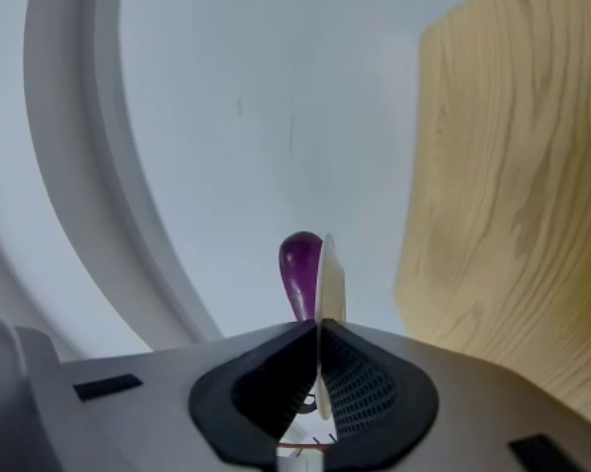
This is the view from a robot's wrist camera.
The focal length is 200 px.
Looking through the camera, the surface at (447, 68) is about 17.2 cm away.
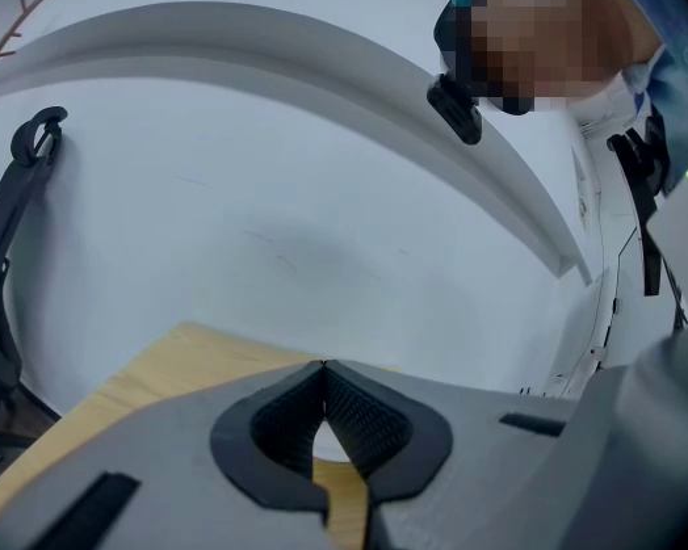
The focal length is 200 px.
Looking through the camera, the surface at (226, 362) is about 30.7 cm away.
